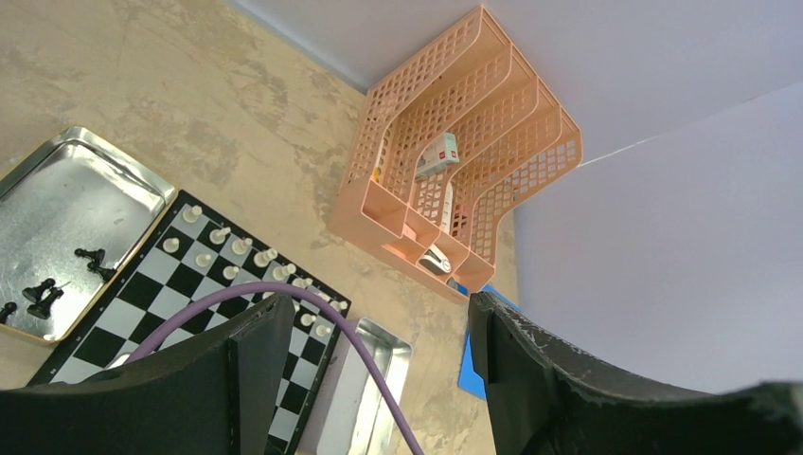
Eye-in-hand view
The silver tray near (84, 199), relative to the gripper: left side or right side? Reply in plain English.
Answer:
Going by the photo, left.
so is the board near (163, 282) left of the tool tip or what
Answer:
Yes
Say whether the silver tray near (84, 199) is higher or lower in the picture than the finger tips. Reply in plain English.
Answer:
The silver tray near (84, 199) is higher in the picture.
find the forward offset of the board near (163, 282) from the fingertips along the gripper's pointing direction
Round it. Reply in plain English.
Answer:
18 cm in the pointing direction.
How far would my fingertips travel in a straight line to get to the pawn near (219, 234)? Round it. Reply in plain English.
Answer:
It measures 40 cm.
